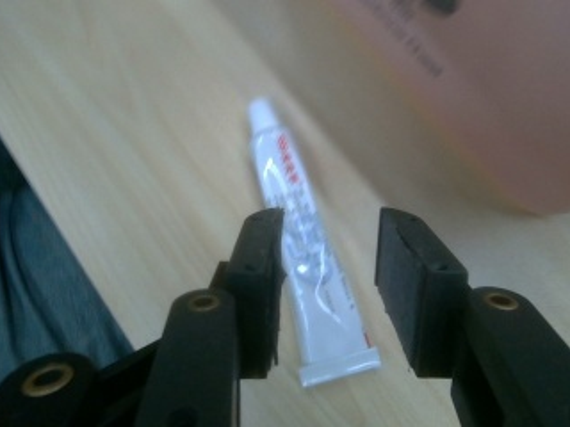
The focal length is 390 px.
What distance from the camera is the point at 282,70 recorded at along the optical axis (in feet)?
0.655

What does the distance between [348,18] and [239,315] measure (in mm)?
165

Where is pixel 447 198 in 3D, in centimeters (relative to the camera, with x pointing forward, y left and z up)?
(18.2, -7.8, 0.7)

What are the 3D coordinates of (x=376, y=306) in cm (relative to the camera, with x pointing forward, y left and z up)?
(17.6, -4.2, -4.3)

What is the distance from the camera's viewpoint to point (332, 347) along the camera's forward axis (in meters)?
0.162

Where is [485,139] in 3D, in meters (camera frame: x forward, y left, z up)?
(0.159, -0.084, 0.031)

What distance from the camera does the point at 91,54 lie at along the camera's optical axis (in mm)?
210

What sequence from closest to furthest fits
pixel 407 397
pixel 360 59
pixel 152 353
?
pixel 152 353, pixel 407 397, pixel 360 59

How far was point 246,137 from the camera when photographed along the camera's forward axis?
19.5 centimetres

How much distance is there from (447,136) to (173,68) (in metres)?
0.144

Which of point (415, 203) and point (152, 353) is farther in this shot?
point (415, 203)

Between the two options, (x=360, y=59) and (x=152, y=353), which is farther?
(x=360, y=59)

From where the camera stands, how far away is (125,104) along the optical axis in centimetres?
20.3

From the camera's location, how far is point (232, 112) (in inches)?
7.79

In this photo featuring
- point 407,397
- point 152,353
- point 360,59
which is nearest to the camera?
point 152,353

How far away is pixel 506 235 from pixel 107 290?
0.625 feet

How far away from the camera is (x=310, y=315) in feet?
0.547

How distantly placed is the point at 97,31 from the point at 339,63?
13.3 cm

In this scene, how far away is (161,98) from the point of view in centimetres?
20.2

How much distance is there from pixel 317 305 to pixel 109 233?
10.8cm

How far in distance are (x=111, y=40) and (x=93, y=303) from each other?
0.155 metres

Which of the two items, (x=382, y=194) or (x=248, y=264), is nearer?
(x=248, y=264)

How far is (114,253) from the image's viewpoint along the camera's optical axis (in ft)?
0.624
